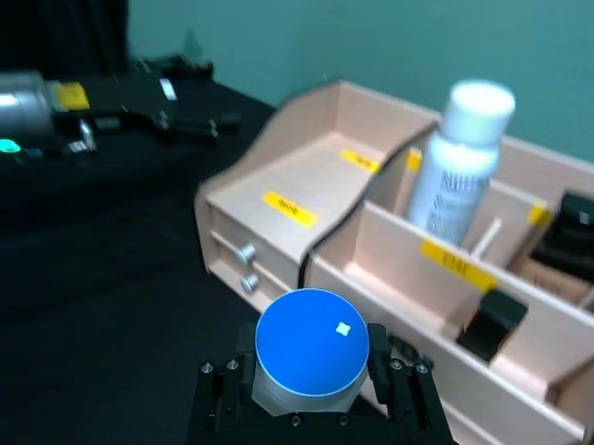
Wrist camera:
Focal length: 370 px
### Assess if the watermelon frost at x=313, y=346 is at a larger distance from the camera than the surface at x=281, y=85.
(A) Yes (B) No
B

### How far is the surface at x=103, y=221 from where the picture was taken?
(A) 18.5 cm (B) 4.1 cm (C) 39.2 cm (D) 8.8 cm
C

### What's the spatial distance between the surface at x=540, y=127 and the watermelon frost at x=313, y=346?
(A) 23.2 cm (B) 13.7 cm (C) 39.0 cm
C

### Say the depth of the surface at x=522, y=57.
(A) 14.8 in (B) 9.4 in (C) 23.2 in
A

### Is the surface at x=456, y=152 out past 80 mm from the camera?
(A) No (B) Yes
B

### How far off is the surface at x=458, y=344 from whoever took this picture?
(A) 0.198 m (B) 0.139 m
A

